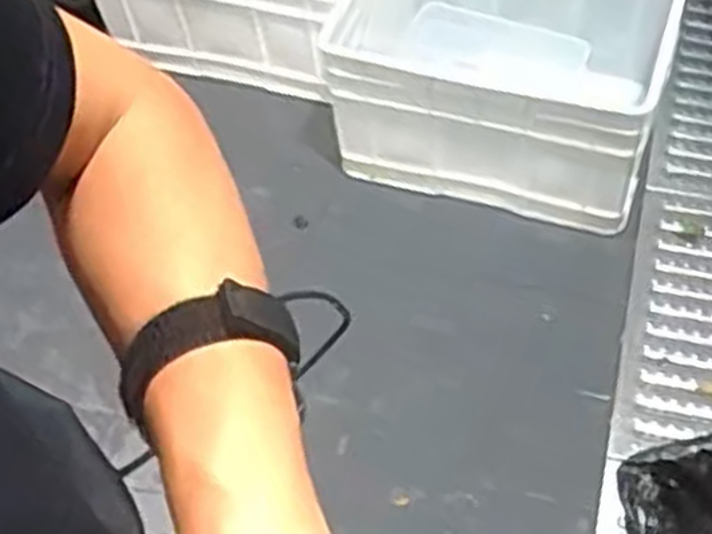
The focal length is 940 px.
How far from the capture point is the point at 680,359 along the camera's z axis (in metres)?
1.616

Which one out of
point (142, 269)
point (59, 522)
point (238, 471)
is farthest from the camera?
point (142, 269)

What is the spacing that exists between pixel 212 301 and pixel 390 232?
1.485 m

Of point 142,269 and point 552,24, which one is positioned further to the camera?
point 552,24

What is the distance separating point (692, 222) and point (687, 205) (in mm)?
43

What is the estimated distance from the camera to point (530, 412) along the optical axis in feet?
5.319

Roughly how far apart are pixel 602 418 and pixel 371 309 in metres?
0.467

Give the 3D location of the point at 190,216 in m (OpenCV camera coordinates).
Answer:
(-0.064, -0.020, 0.387)

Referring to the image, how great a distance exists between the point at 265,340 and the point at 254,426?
0.035m

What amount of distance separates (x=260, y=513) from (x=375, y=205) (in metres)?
1.556

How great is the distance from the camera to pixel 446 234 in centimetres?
183.1

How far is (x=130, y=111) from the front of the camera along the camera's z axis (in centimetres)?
39.1

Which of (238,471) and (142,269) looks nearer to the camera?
(238,471)

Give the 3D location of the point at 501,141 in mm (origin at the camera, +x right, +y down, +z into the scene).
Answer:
(265, -223, 1677)

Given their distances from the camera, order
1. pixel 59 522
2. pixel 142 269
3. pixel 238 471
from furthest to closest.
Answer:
pixel 142 269 > pixel 238 471 > pixel 59 522

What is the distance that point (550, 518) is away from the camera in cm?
146.8

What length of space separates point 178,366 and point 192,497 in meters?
0.049

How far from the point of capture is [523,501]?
1.496 m

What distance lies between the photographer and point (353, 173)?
1907 millimetres

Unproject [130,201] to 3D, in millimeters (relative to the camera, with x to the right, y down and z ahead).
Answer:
(-87, -25, 382)

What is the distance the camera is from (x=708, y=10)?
6.774ft

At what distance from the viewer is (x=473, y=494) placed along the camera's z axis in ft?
5.003

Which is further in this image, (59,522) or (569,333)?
(569,333)
